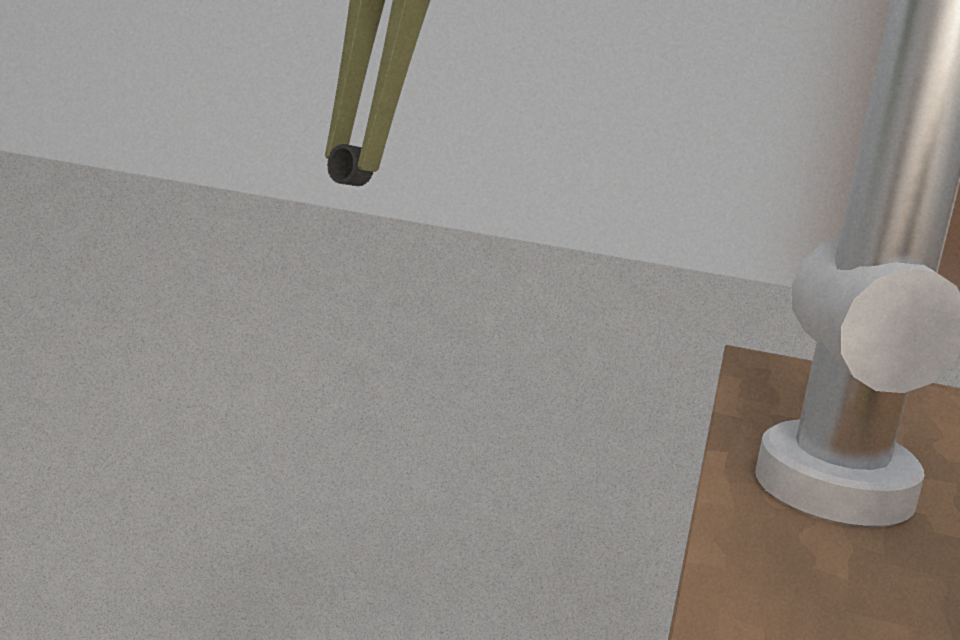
the point at x=852, y=339/the point at x=384, y=338 farther from lens: The point at x=384, y=338.
farther of the point at x=673, y=279 and the point at x=927, y=72: The point at x=673, y=279.
measured distance the point at x=673, y=279 to the cap seen at x=347, y=166: 4.02 m.
spatial distance the point at x=852, y=339 to the point at x=85, y=269: 3.56 m.
farther from lens, the cap seen at x=347, y=166 or the point at x=726, y=342: The point at x=726, y=342.
